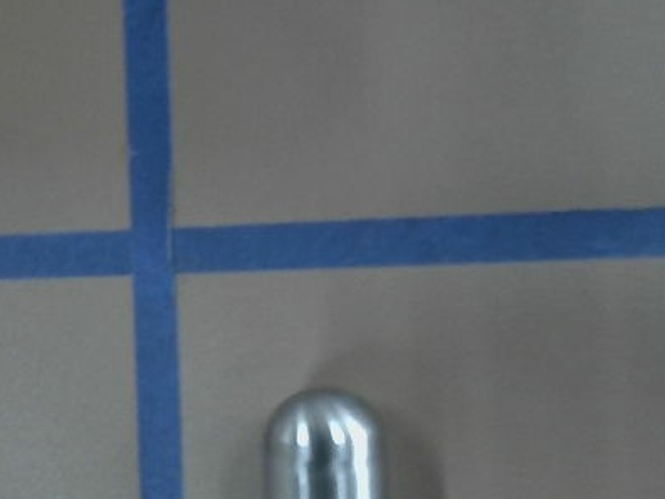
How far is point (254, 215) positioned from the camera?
167 mm

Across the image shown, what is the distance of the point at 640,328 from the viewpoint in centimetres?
15.8

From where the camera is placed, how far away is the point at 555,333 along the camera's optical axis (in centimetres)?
16.0

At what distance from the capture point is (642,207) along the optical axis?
6.26 inches

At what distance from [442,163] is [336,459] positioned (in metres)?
0.064

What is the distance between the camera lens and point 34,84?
17.3 cm

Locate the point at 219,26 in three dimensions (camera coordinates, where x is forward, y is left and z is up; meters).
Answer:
(0.169, 0.024, 0.047)

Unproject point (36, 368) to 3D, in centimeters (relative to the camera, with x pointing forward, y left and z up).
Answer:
(17.1, 6.7, -2.7)

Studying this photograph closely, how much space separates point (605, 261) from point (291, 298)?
6.4 centimetres

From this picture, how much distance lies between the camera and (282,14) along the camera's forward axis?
0.167 metres

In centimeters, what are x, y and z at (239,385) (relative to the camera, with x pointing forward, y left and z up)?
(16.7, 2.0, -2.9)

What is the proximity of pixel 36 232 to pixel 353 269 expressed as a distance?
0.233 feet

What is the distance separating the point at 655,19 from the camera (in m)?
0.160

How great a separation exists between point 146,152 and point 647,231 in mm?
105

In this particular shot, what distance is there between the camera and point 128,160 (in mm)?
170

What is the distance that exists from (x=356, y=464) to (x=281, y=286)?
0.134 feet

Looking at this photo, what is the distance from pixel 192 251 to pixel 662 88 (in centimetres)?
10.1

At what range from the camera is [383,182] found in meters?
0.164
